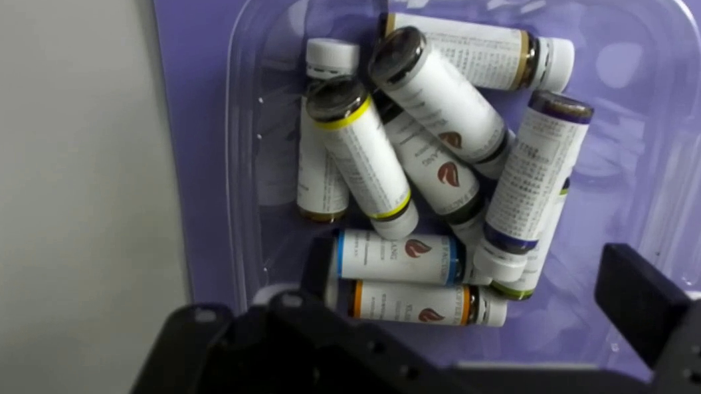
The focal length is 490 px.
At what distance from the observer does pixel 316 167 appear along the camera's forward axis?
0.212 m

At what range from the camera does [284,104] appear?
0.733 ft

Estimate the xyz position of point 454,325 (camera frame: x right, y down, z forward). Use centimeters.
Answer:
(5.6, 6.9, 25.9)

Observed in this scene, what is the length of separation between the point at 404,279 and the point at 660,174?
130 millimetres

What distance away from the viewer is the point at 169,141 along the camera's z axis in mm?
238

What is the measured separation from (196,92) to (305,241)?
88 mm

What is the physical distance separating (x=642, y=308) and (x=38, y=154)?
0.864ft

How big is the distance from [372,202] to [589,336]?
15.1 cm

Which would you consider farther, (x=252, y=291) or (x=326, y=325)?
(x=252, y=291)

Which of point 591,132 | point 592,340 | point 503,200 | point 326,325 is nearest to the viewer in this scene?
point 326,325

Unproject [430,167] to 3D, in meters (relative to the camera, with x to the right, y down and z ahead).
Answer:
(0.034, -0.012, 0.205)

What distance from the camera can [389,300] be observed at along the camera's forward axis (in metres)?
0.235

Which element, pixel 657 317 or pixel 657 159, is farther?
pixel 657 159

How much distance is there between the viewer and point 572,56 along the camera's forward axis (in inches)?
7.37

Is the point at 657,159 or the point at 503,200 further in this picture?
the point at 657,159

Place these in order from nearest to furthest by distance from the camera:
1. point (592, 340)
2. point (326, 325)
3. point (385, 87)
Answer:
point (326, 325), point (385, 87), point (592, 340)

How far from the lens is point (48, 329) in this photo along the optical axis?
0.951 ft

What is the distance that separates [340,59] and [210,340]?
12.8 centimetres

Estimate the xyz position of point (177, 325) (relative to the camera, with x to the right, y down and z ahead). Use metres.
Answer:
(-0.037, 0.027, 0.106)

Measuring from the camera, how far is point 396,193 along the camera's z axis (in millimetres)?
204

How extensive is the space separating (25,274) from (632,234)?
0.319m

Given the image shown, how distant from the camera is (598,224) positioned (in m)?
0.232

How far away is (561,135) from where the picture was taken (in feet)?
0.575
